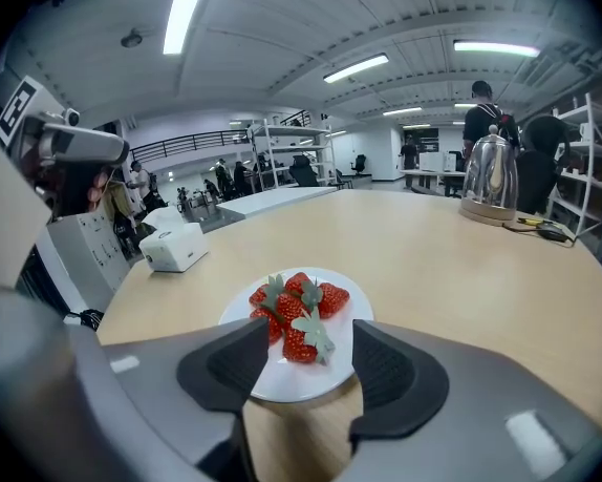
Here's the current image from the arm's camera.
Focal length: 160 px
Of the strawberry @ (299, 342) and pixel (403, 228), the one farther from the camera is pixel (403, 228).
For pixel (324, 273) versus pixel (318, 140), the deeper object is pixel (318, 140).
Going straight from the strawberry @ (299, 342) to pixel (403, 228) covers 303 mm.
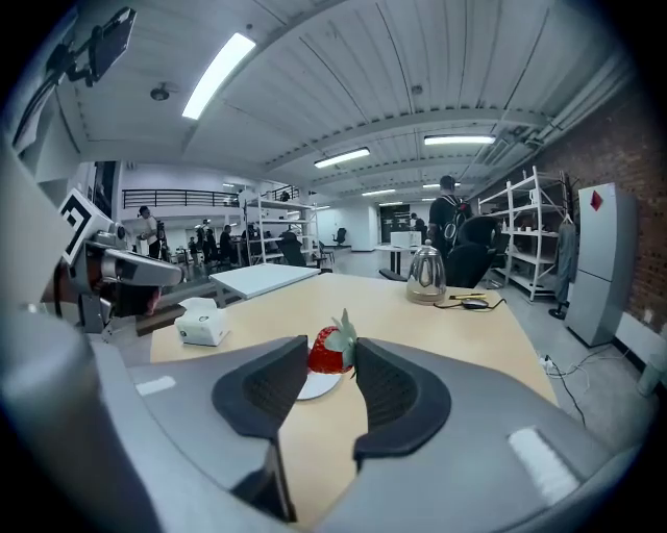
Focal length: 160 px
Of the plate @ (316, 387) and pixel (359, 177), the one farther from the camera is pixel (359, 177).
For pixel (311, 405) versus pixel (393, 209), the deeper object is pixel (393, 209).
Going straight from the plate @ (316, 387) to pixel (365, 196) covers 5325 mm.
